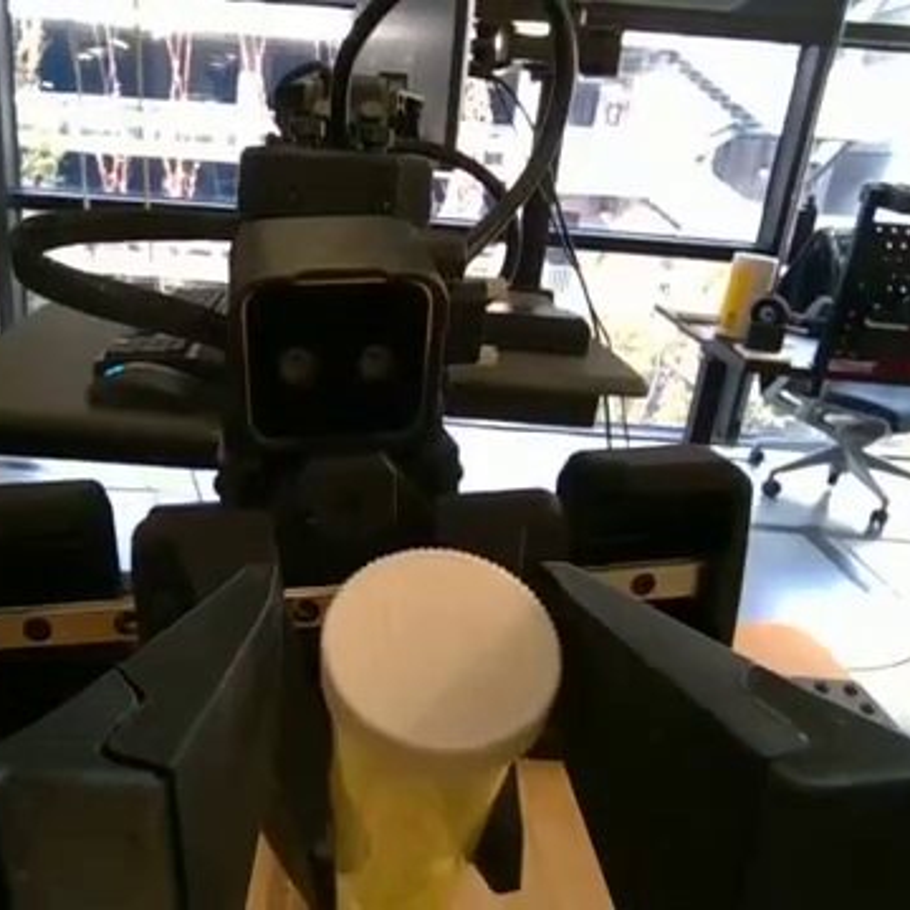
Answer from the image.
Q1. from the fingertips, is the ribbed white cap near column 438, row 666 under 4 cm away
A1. yes

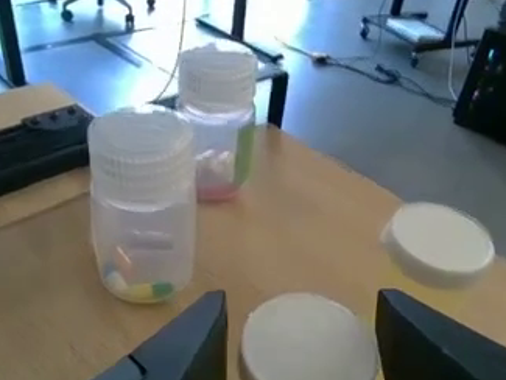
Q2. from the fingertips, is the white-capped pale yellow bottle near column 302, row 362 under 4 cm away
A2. yes

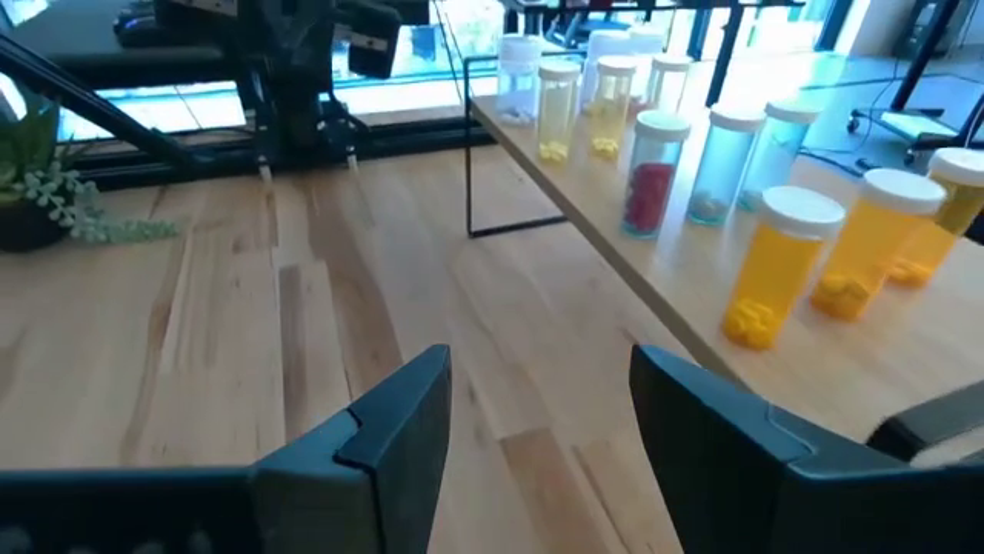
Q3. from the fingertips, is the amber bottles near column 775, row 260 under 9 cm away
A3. no

